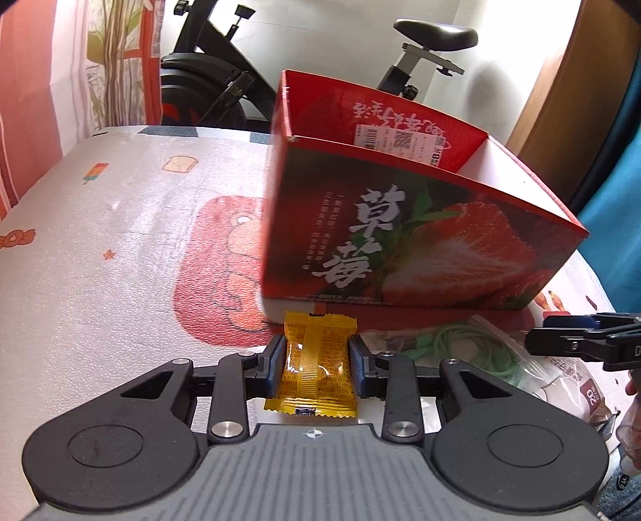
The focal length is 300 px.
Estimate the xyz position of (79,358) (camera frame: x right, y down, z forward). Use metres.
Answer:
(-0.157, 0.059, 0.147)

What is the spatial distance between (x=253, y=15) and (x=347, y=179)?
1.006m

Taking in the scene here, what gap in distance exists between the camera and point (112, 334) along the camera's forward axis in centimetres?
16.7

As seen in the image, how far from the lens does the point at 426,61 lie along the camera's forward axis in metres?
0.857

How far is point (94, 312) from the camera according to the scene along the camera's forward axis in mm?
172

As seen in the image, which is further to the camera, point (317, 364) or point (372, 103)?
point (372, 103)

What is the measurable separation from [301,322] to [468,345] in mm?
145

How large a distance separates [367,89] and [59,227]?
1.208 ft

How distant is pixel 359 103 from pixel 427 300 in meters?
0.239

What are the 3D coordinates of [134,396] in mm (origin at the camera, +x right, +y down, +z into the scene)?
(-51, 36, 68)

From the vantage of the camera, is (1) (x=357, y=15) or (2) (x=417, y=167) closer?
(2) (x=417, y=167)

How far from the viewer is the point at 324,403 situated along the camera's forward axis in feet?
0.399

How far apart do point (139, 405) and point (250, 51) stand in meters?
1.105

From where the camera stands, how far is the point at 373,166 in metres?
0.149

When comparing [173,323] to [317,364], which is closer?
[317,364]

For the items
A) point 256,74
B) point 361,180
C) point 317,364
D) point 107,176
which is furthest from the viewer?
point 256,74

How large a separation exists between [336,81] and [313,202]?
0.223 meters

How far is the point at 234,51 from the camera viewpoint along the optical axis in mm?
609

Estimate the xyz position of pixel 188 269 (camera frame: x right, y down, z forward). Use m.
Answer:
(-0.101, 0.000, 0.224)

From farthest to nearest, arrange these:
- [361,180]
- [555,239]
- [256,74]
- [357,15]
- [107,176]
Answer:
[357,15]
[256,74]
[107,176]
[555,239]
[361,180]

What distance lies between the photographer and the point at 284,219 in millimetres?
170

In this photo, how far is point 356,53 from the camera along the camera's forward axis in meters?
0.847

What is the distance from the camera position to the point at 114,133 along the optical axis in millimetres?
357
